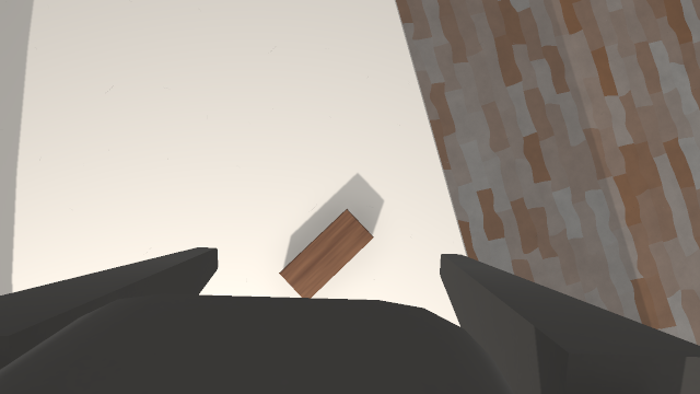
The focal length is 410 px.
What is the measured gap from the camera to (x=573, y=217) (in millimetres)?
1104

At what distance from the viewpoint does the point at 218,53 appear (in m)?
0.478

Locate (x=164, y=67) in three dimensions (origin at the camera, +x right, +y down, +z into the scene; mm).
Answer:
(-217, -152, 475)

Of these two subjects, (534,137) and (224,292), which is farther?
(534,137)

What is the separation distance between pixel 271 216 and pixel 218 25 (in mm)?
235

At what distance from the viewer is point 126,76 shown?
1.551 ft

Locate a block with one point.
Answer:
(326, 255)

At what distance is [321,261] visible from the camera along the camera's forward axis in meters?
0.433

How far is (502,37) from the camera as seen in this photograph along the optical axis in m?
1.136

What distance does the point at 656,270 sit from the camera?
109.9 cm

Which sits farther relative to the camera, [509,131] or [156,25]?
[509,131]

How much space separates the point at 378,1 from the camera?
487mm

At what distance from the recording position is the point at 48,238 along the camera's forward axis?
45.7 centimetres

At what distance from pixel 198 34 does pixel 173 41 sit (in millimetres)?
30

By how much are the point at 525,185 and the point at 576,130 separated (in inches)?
8.39

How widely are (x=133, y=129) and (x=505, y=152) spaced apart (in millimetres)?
936

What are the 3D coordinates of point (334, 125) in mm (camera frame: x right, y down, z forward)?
(-19, -84, 475)

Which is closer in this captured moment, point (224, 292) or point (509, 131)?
point (224, 292)
